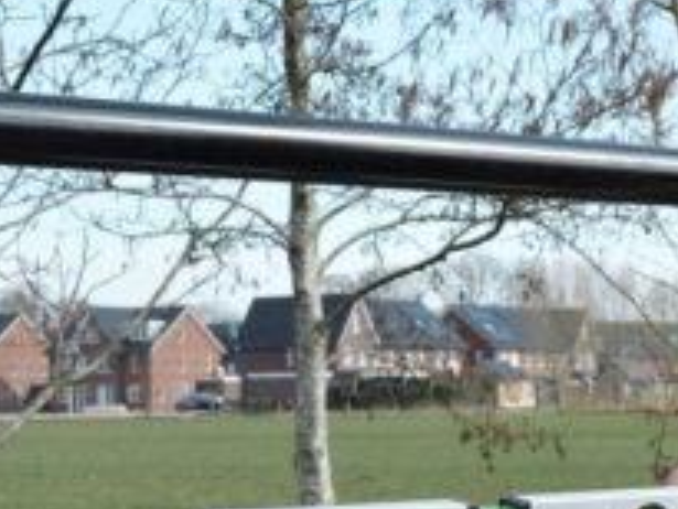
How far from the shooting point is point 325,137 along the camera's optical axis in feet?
3.69

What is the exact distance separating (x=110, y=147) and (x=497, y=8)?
19.6 ft

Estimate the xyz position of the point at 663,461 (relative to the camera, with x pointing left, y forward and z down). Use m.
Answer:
(-1.18, 7.19, 0.76)

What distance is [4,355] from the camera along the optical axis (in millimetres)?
7138

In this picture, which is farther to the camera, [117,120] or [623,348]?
[623,348]

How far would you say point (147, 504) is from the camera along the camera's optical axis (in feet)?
47.3

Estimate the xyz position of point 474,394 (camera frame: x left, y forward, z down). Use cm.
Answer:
(-52, 762, 54)

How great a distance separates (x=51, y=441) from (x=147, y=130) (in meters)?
11.0

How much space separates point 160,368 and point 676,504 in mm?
5769

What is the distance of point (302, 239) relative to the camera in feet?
22.1

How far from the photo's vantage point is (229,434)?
12.0 meters

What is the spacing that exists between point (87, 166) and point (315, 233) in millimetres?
5750

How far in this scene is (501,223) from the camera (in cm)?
673

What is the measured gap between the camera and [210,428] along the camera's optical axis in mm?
13431

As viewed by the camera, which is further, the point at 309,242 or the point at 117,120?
the point at 309,242

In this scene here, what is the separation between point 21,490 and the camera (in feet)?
50.9

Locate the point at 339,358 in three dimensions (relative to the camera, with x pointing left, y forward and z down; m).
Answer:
(0.00, 7.55, 0.39)

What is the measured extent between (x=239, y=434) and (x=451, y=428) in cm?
375

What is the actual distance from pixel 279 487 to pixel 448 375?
290 cm

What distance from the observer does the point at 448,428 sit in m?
7.87
